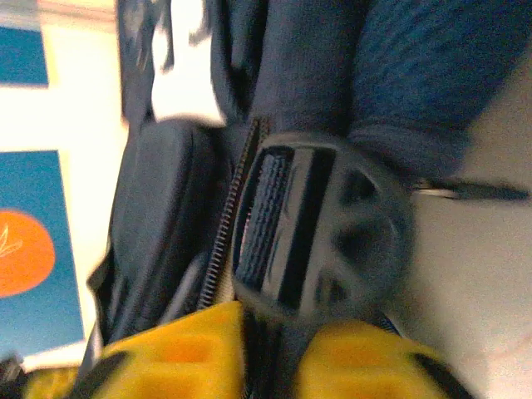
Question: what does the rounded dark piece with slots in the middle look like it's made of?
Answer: It looks like it's made of hard plastic.

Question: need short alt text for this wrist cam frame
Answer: Close-up of a dark strap buckle above yellow gripper tips

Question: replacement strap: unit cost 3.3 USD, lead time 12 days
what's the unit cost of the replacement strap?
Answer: The replacement strap costs 3.3 USD per unit.

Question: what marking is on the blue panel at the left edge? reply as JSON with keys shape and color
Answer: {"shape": "circle", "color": "orange"}

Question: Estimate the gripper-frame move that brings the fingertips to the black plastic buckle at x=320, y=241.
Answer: Right 1.2 centimetres / up 3.0 centimetres / back 0.5 centimetres.

